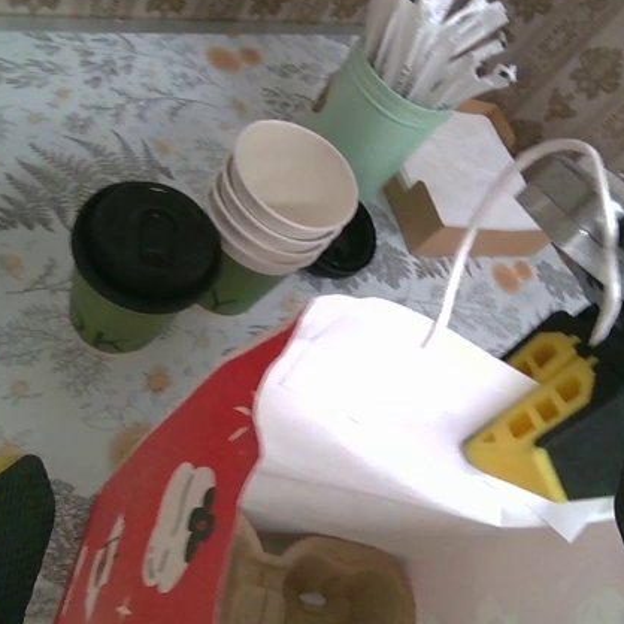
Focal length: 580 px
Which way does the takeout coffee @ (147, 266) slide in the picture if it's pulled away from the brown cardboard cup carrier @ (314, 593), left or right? Left.
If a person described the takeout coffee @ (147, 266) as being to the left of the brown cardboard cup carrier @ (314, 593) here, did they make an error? No.
